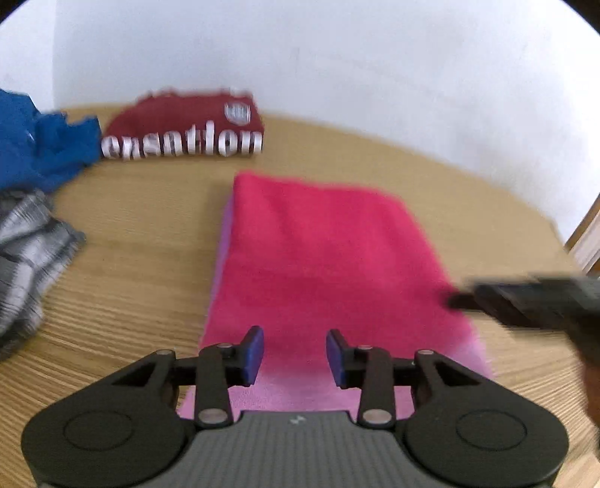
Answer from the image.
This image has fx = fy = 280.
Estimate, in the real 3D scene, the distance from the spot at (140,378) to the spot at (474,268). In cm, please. 43.5 centimetres.
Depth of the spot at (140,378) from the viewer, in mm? 78 millimetres.
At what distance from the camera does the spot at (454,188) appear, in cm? 55.9 centimetres.
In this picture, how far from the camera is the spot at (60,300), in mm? 195 millimetres.
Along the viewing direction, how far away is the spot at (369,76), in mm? 528 millimetres.
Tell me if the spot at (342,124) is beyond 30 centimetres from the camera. Yes.
